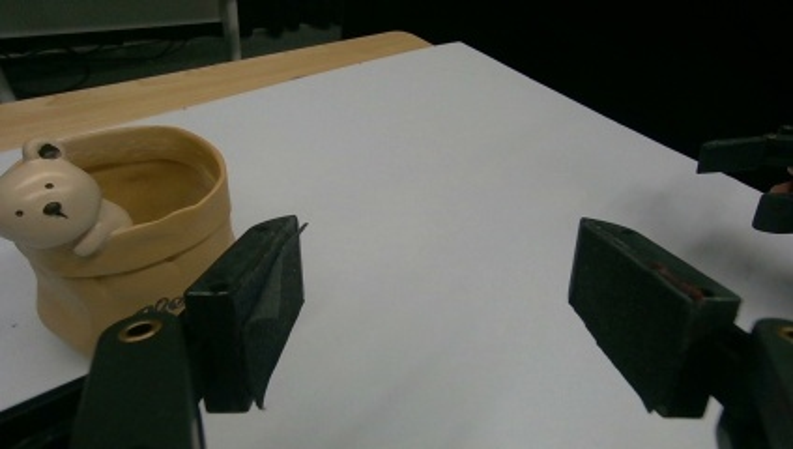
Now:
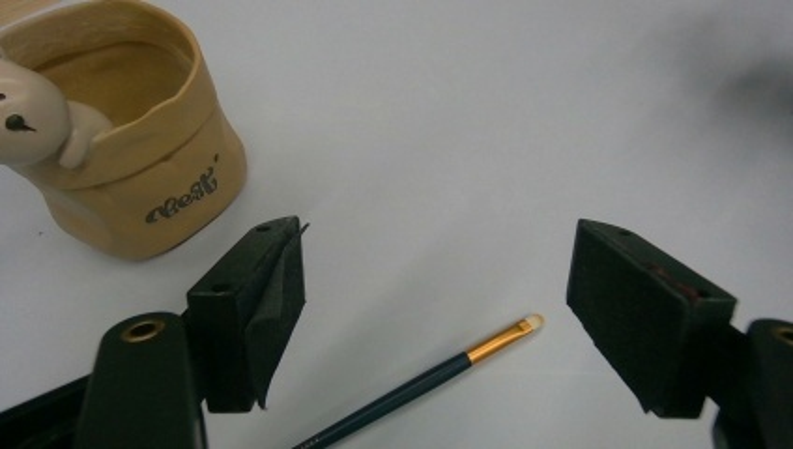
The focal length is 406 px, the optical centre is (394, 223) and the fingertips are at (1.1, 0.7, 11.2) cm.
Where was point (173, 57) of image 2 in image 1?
[199, 175]
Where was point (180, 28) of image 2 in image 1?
[213, 153]
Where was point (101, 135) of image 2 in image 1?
[121, 230]
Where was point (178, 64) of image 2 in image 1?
[202, 182]
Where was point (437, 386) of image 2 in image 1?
out of view
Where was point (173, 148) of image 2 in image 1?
[179, 250]
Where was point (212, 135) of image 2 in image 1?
[217, 244]
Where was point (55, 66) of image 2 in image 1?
[94, 172]
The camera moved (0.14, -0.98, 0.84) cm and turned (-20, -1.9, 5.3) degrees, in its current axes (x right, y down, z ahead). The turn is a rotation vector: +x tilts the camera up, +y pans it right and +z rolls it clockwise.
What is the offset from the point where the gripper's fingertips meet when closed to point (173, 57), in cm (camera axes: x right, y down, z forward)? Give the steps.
In image 1: (199, 175)
Lens distortion: small, but there's too little parallax to triangulate reliably
Depth by eye ≈ 17.2 cm
Right of the camera ≈ -9.5 cm
Down from the camera ≈ -7.1 cm
From the fingertips = (right, down, depth) - fingertips = (-9.5, -7.1, 17.2) - (1.1, 0.7, 11.2) = (-10.6, -7.8, 6.0) cm
Between the fingers? no
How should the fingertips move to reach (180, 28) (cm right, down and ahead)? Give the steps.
In image 1: (213, 153)
Lens distortion: small
Corrected for the turn = (213, 153) rotated by (20, 1.9, -5.3) degrees = (194, 13)
Disparity in y = 13 - 28 = -15 px
Pixels from centre = 13 - 223 = -210 px
Depth = (focal length * move down - pixels from centre * move ahead) / disparity = (406 * (-0.98) - (-210) * 0.84) / (-15) = (-397.88 - (-176.4)) / (-15) = -221.48 / (-15) = 14.8 cm
Right of the camera = (x - centre x) * depth / focal length = (180 - 394) * 14.8 / 406 = -7.8 cm
Down from the camera = (y - centre y) * depth / focal length = (28 - 223) * 14.8 / 406 = -7.1 cm
From the fingertips = (right, down, depth) - fingertips = (-7.8, -7.1, 14.8) - (1.1, 0.7, 11.2) = (-8.9, -7.8, 3.6) cm
Between the fingers? no
